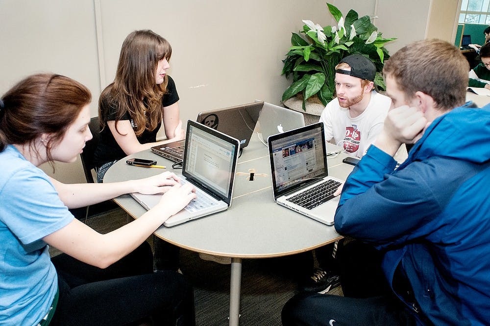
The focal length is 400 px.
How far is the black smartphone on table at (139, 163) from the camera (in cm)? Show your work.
Endpoints: (126, 161), (156, 164)
True size ~ 15.6 cm
Size in pixels = sqrt((156 - 126)**2 + (164 - 161)**2) = 30 px
Distance from the camera = focal length * true size / size in pixels = 400 * 15.6 / 30 = 208.0 cm
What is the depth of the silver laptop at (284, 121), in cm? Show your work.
Endpoints: (258, 122), (305, 122)
True size ~ 25.5 cm
Size in pixels = 305 - 258 = 47 px
Distance from the camera = focal length * true size / size in pixels = 400 * 25.5 / 47 = 217.0 cm
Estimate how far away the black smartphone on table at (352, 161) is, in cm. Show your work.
Endpoints: (343, 159), (358, 162)
True size ~ 8.2 cm
Size in pixels = sqrt((358 - 343)**2 + (162 - 159)**2) = 15 px
Distance from the camera = focal length * true size / size in pixels = 400 * 8.2 / 15 = 218.7 cm
